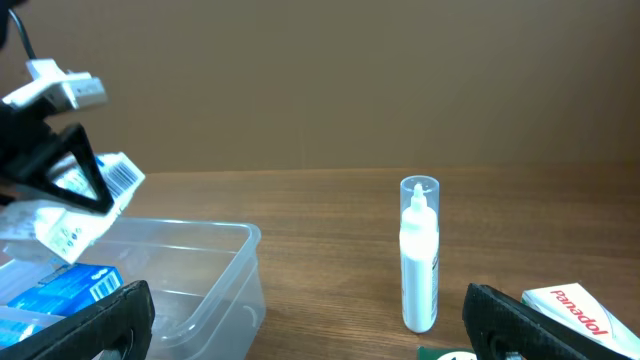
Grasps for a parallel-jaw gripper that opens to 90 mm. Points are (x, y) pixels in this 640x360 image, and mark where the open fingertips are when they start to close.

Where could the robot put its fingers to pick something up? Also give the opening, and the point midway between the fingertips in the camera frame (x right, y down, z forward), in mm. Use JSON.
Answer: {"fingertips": [[380, 214], [460, 217]], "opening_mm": 63, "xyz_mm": [84, 31, 266]}

